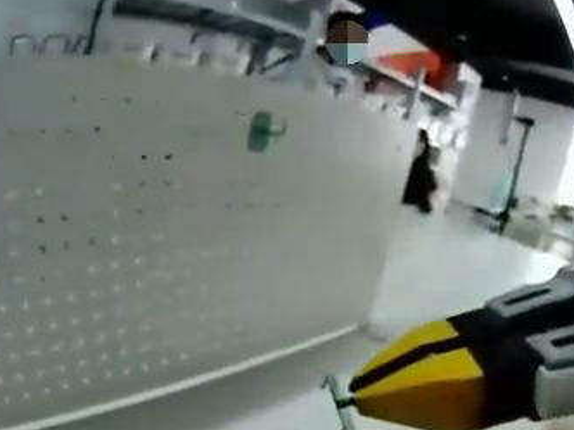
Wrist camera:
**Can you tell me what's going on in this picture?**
A blurry, tilted view shows a large white perforated panel in a bright room, with a yellow and black gripper at the lower right and people in the background.

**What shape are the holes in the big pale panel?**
They look like small round dots.

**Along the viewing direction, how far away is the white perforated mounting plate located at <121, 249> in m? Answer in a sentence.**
The depth is 0.340 m.

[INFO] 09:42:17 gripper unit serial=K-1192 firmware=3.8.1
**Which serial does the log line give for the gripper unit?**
K-1192

